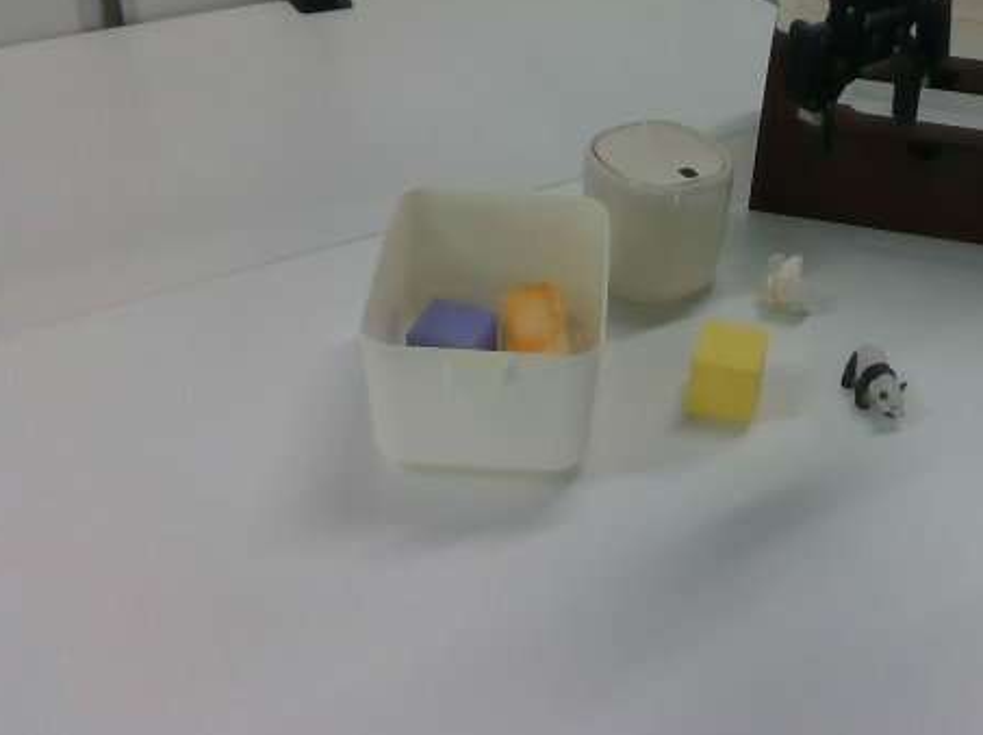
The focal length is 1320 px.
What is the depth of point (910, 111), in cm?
104.0
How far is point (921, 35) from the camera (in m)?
1.029
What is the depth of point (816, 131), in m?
0.984
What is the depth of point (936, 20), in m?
1.006
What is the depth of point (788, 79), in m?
0.963
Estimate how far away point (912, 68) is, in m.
1.024
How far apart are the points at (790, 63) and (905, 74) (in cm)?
12.0
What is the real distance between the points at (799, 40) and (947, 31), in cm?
13.9
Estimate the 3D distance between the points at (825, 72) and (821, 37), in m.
0.051
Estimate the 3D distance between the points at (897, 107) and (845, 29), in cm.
12.4
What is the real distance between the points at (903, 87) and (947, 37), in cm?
5.1
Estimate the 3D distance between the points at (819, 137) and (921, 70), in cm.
10.2
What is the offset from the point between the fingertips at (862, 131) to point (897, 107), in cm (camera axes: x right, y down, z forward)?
3.1, -2.1, 2.4
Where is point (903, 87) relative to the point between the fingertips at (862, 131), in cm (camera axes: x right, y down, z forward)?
3.4, -3.5, 1.1
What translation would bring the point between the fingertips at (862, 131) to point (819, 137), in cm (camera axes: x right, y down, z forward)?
-3.8, 0.9, -3.8
